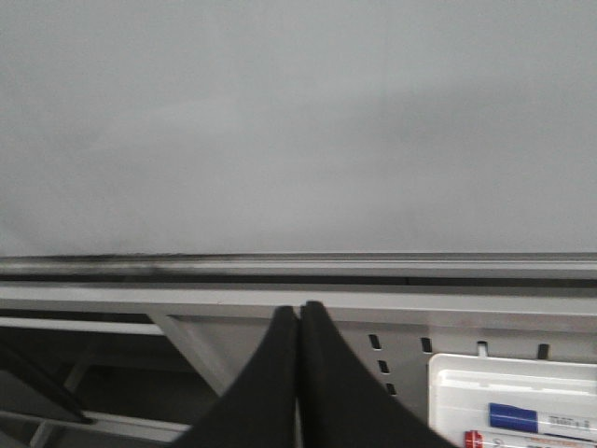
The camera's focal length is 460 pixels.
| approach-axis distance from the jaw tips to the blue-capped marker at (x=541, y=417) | 147 millimetres. |
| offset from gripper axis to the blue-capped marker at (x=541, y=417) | Right by 167 millimetres / down by 172 millimetres. |
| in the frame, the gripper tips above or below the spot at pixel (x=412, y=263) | Below. |
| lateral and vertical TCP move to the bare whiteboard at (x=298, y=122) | Left by 0 millimetres / up by 35 millimetres. |
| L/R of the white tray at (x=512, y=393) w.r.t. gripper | Right. |
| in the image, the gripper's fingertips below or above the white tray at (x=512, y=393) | Above. |
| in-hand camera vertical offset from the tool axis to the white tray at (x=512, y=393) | Down by 172 millimetres. |
